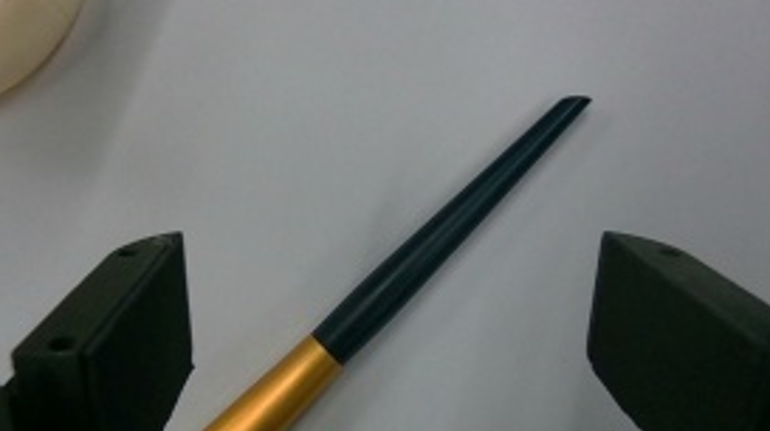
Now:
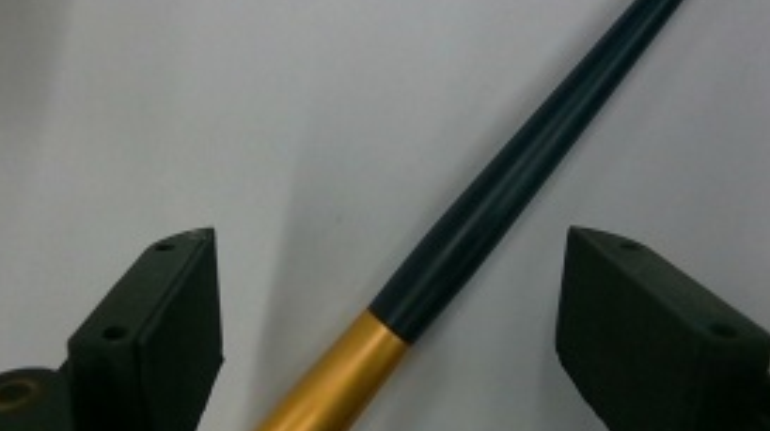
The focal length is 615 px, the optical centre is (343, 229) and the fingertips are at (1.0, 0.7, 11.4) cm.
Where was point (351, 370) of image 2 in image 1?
[293, 378]
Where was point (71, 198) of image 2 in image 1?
[106, 231]
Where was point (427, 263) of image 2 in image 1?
[359, 301]
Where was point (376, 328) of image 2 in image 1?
[316, 348]
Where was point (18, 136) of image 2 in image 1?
[76, 183]
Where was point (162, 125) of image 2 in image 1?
[183, 184]
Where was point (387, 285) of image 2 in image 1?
[328, 317]
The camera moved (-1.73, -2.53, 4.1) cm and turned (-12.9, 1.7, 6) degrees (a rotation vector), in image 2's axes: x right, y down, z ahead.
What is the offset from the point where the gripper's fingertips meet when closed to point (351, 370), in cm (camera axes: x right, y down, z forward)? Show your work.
In image 1: (293, 378)
Lens distortion: small
With the camera's turn undone = (293, 378) rotated by (12.9, -1.7, -6) degrees = (285, 242)
Disparity in y = 242 − 370 = -128 px
Pixels from centre = 242 − 229 = 13 px
Depth = (focal length × move down − pixels from centre × move ahead) ÷ disparity = (615 × (-2.53) − 13 × 4.1) ÷ (-128) = (-1555.95 − 53.3) ÷ (-128) = -1609.25 ÷ (-128) = 12.6 cm
Right of the camera = (x − centre x) × depth ÷ focal length = (351 − 343) × 12.6 ÷ 615 = 0.2 cm
Down from the camera = (y − centre y) × depth ÷ focal length = (370 − 229) × 12.6 ÷ 615 = 2.9 cm
From the fingertips = (right, down, depth) − fingertips = (0.2, 2.9, 12.6) − (1.0, 0.7, 11.4) = (-0.8, 2.2, 1.2) cm
Would closing now pinch that exact spot? no
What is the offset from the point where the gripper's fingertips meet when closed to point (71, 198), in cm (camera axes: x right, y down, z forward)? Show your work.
In image 1: (106, 231)
Lens distortion: small
With the camera's turn undone = (106, 231) rotated by (12.9, -1.7, -6) degrees = (74, 117)
Disparity in y = 117 − 198 = -81 px
Pixels from centre = 117 − 229 = -112 px
Depth = (focal length × move down − pixels from centre × move ahead) ÷ disparity = (615 × (-2.53) − (-112) × 4.1) ÷ (-81) = (-1555.95 − (-459.2)) ÷ (-81) = -1096.75 ÷ (-81) = 13.5 cm
Right of the camera = (x − centre x) × depth ÷ focal length = (71 − 343) × 13.5 ÷ 615 = -6.0 cm
Down from the camera = (y − centre y) × depth ÷ focal length = (198 − 229) × 13.5 ÷ 615 = -0.7 cm
From the fingertips = (right, down, depth) − fingertips = (-6.0, -0.7, 13.5) − (1.0, 0.7, 11.4) = (-7.0, -1.4, 2.1) cm
Would closing now pinch that exact spot? no
